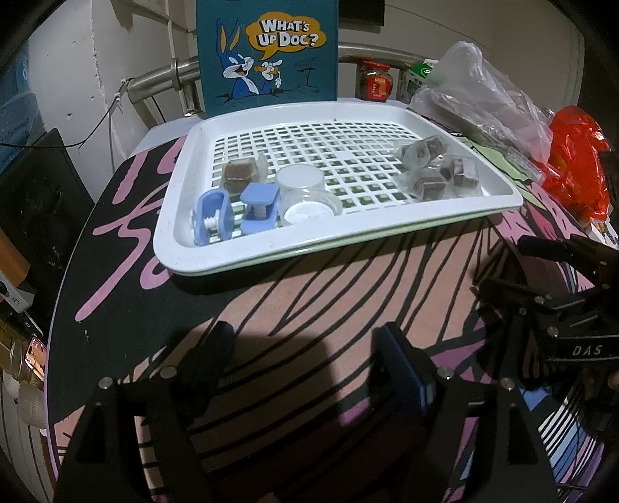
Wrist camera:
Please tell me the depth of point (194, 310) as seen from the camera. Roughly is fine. I'd estimate 13 centimetres.
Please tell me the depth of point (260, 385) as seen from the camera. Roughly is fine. I'd estimate 10 centimetres.
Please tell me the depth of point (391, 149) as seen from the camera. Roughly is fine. I'd estimate 24 centimetres.
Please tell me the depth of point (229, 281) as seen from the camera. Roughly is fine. I'd estimate 14 centimetres.
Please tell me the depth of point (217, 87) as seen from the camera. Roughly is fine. I'd estimate 32 centimetres.
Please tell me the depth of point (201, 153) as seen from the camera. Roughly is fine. I'd estimate 22 centimetres.
